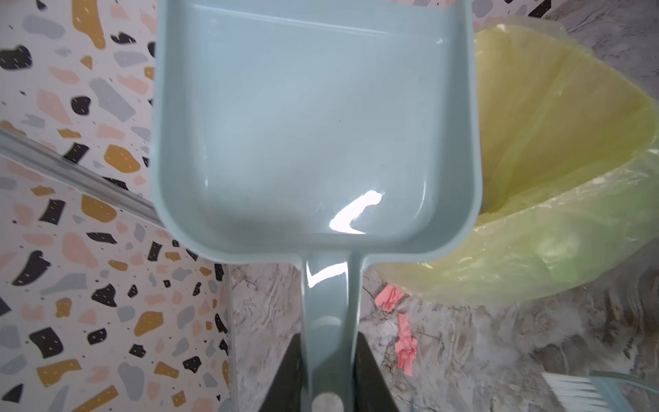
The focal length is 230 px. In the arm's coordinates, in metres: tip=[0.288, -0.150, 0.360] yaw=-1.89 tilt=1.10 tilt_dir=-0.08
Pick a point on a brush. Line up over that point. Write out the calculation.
Brush: pixel (593, 393)
Spot straight below the gripper: (323, 351)
Offset right in the image ≈ 0.159 m
Offset up in the image ≈ -0.020 m
Image right, in the arm's axes = (cos(yaw), sin(yaw)) = (cos(-1.89), sin(-1.89)) = (-0.314, -0.949)
Image up, in the arm's axes = (-sin(yaw), cos(yaw)) = (0.949, -0.314)
Move = offset right × image right + offset up × image up = 0.159 × (-0.314, -0.949) + (-0.020) × (0.949, -0.314) = (-0.069, -0.145) m
Target = tip + move = (0.288, -0.150) + (-0.069, -0.145) = (0.219, -0.295) m
Distance to move = √((-0.069)² + (-0.145)²) = 0.161 m
Lined up before the move (within 0.02 m)? 0.161 ≥ 0.02, so no
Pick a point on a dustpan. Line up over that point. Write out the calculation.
Dustpan: pixel (316, 156)
Spot straight below the gripper: (323, 351)
Offset right in the image ≈ 0.011 m, ignoring height (the point only appears left of the landing spot because of the viewpoint)
Offset up in the image ≈ 0.071 m
Image right, in the arm's axes = (cos(yaw), sin(yaw)) = (cos(-1.89), sin(-1.89)) = (-0.314, -0.949)
Image up, in the arm's axes = (-sin(yaw), cos(yaw)) = (0.949, -0.314)
Move = offset right × image right + offset up × image up = 0.011 × (-0.314, -0.949) + 0.071 × (0.949, -0.314) = (0.064, -0.033) m
Target = tip + move = (0.288, -0.150) + (0.064, -0.033) = (0.352, -0.183) m
Distance to move = √(0.064² + (-0.033)²) = 0.072 m
Lined up before the move (within 0.02 m)? 0.072 ≥ 0.02, so no
